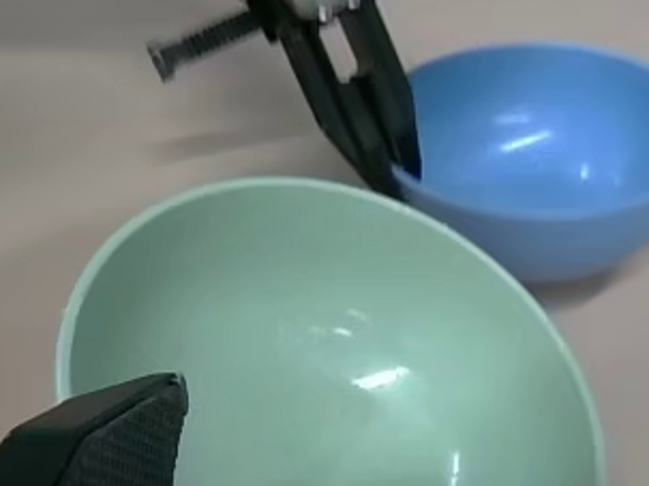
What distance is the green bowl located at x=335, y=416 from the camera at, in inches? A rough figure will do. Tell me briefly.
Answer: Estimated at 10 inches.
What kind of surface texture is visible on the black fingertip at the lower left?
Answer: It has a fine, ridged, grid-like texture on its side.
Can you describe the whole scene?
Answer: A pale green bowl fills much of the foreground, and a blue bowl sits behind it to the right on a plain beige-grey surface. A black mechanical gripper part reaches down at the blue bowl's rim, and a dark fingertip pokes in from the lower left. Bright reflections shine inside both bowls.
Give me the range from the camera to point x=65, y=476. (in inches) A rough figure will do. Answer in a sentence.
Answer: It's roughly 3 inches from the lens.
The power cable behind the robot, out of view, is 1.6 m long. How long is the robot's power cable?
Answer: The power cable is 1.6 m long.
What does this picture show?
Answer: A pale green bowl sits in front of a blue bowl, with black gripper parts near them.
